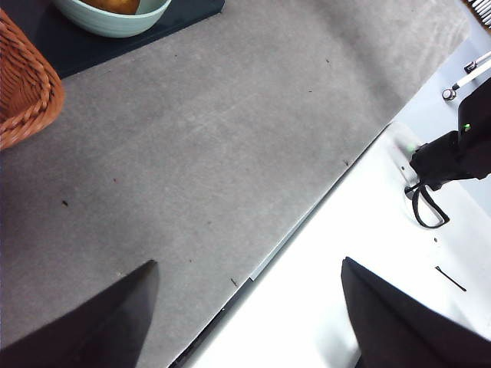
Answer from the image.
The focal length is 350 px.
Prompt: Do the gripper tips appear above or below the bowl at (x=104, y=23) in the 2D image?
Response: Below

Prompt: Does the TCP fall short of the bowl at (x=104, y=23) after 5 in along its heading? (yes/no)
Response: Yes

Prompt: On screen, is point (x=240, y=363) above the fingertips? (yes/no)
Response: No

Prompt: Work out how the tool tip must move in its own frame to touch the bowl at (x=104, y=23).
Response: 13 cm left, 10 cm up and 25 cm forward

